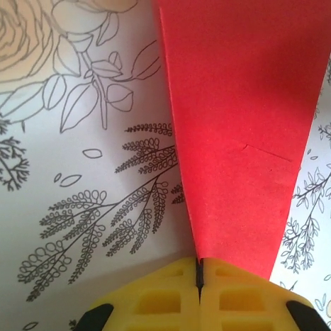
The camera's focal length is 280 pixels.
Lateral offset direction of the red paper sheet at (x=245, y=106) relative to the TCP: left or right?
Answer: right
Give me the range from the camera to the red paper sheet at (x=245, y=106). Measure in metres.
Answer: 0.111
